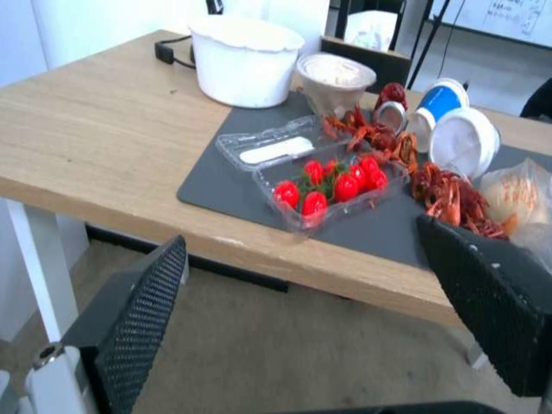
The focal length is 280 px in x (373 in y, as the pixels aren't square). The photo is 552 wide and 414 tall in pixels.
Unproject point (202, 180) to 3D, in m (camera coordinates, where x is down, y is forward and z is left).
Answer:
(-0.028, 0.336, 0.090)

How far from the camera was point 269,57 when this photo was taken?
0.456 meters

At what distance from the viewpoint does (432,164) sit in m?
0.398

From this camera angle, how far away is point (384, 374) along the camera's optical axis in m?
1.007

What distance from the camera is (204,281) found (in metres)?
1.151

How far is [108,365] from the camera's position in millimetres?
73

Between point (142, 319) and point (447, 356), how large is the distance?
1.302 metres

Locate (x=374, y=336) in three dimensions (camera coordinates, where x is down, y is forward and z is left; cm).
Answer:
(36.9, 110.8, -38.4)

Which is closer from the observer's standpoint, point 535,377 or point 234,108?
point 535,377

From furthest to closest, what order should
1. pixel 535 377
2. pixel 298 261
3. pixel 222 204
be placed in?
pixel 222 204, pixel 298 261, pixel 535 377

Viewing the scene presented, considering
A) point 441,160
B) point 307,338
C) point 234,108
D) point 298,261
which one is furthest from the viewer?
point 307,338

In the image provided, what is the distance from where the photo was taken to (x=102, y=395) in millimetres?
74

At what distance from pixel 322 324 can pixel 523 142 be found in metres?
0.758

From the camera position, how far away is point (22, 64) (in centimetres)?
76.8

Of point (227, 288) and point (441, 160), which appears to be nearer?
point (441, 160)

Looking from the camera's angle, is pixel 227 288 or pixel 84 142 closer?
pixel 84 142

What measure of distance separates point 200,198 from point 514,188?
37.0 centimetres

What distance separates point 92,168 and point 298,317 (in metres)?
0.911

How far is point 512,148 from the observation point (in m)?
0.577

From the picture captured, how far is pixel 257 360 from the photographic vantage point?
3.176 feet

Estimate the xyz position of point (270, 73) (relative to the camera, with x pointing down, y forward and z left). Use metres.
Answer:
(-0.178, 0.475, 0.011)

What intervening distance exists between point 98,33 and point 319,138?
0.782 m

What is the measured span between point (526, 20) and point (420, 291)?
2.735 meters
